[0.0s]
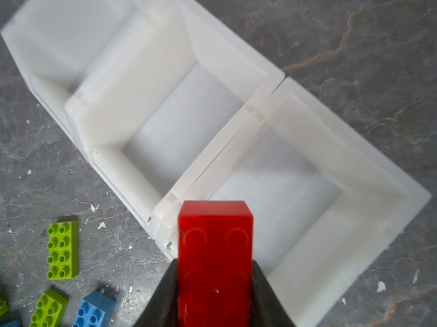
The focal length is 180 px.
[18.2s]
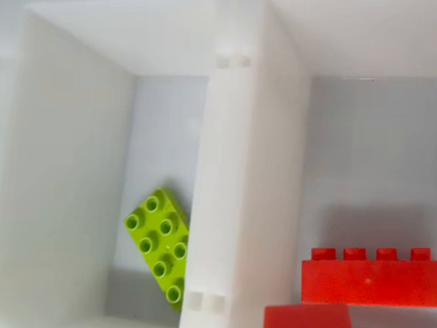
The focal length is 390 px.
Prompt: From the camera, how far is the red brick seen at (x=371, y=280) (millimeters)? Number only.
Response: 159

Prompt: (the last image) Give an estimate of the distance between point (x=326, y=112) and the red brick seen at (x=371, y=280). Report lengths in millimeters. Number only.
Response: 94

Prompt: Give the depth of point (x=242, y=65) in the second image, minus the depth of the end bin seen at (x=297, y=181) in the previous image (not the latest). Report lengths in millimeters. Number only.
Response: -44

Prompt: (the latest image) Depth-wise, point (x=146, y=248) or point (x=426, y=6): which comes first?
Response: point (x=426, y=6)

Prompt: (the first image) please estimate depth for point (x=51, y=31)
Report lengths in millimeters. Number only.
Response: 200

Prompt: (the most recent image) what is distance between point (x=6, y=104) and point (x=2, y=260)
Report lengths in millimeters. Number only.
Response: 67

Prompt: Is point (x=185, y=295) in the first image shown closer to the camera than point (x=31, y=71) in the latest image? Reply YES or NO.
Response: YES.

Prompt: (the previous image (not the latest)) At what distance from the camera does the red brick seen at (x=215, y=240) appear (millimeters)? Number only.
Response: 75

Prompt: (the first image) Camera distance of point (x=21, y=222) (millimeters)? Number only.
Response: 245

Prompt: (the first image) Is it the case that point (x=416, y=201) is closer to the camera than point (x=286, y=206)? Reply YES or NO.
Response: YES.

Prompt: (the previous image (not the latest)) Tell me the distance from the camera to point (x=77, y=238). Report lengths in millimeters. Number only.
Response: 232

